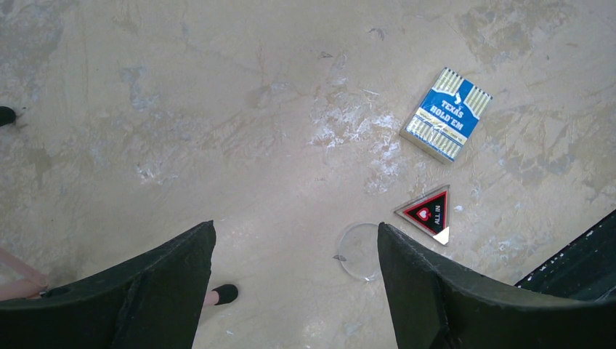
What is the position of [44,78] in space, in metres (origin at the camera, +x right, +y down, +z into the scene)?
(-0.314, -0.116, 0.361)

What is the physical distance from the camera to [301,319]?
1.137 feet

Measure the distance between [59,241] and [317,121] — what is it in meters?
0.32

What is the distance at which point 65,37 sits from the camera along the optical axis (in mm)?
366

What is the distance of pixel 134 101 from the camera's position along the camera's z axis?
36.2 centimetres

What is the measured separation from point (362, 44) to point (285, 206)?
0.21 metres

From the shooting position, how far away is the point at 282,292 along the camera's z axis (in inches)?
13.71

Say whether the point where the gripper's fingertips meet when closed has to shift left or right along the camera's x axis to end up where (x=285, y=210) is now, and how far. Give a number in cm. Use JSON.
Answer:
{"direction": "left", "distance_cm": 2.3}

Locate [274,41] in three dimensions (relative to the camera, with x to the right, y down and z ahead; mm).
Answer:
(-45, -162, 372)

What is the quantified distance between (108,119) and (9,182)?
12.9 cm

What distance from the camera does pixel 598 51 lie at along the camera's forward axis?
0.38m

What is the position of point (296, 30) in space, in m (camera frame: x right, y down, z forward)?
(-0.020, -0.176, 0.374)

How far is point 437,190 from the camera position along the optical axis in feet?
1.19

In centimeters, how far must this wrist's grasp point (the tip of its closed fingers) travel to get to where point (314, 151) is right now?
22.1

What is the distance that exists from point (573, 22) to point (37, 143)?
660 mm

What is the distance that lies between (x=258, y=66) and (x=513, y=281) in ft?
1.27

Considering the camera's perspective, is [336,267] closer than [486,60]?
Yes

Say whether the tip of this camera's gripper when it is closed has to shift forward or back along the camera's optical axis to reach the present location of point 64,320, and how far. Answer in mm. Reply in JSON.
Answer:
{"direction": "back", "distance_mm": 92}

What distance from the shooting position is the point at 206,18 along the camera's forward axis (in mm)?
372

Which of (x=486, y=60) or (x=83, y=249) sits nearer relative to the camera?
(x=83, y=249)

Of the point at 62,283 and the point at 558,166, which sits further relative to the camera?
the point at 558,166

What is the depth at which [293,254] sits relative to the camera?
0.35 metres

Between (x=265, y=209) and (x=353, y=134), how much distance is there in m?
0.13

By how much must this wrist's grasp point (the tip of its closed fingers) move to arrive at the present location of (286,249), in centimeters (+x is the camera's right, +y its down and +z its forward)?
(-2.2, 5.7, 20.4)

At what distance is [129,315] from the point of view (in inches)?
3.00
